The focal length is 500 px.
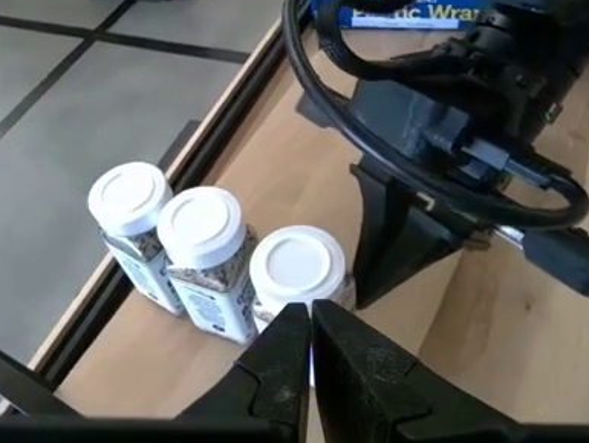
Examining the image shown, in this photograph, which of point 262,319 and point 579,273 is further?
point 262,319

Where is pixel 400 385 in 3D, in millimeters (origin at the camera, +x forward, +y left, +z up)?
(67, -14, -22)

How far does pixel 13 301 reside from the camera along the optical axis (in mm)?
1366

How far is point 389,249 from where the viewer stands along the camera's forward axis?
0.892 ft

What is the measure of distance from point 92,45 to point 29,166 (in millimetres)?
727

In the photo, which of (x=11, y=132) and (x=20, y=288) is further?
(x=11, y=132)

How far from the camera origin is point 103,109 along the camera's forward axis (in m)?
1.85

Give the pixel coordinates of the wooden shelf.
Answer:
(230, 157)

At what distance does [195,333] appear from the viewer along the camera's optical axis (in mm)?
329

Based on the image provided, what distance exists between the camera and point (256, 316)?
25.4cm

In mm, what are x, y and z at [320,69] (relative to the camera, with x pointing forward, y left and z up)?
(525, -26, 158)

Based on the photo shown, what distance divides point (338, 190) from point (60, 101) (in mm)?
1863

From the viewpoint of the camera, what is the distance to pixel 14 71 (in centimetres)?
209.1

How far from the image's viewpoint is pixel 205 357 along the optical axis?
0.32 meters

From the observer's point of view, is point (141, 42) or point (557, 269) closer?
point (557, 269)

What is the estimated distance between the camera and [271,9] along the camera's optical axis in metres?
2.14

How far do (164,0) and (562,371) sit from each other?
2389 millimetres

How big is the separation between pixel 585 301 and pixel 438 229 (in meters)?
0.19
